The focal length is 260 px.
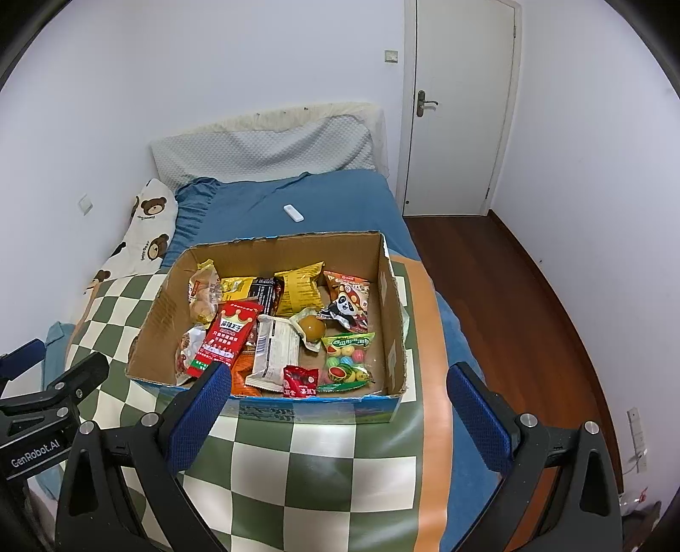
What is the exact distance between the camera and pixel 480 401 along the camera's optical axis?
78 mm

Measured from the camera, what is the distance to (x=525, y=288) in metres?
1.452

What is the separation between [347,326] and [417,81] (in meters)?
1.632

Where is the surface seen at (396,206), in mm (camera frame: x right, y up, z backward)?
(299, 411, -1256)

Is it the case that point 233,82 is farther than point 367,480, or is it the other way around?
point 233,82

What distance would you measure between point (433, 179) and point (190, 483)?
2.065 metres

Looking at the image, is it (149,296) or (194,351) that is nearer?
(194,351)

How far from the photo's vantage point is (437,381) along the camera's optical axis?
0.305 meters

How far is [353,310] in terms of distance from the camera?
1.242 feet

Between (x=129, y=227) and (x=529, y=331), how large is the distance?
2.409 m

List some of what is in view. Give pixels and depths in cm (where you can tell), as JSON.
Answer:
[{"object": "crown", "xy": [230, 314], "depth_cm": 35.0}, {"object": "green-and-white checked cloth", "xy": [306, 458], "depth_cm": 26.9}, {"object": "candy bag", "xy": [347, 359], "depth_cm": 31.9}, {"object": "small white remote", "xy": [293, 212], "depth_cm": 124.5}, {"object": "white wrapper", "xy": [274, 352], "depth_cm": 31.8}, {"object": "open cardboard box", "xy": [392, 322]}]

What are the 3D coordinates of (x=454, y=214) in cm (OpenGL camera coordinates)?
(99.4, 62.2, -200.2)

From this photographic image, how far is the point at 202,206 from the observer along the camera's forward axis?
51.86 inches

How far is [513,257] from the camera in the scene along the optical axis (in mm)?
1655

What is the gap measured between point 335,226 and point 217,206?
2.315 ft

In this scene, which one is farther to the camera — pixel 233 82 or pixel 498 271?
pixel 498 271

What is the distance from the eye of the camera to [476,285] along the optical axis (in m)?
1.486

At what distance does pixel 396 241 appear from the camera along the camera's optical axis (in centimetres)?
107.3
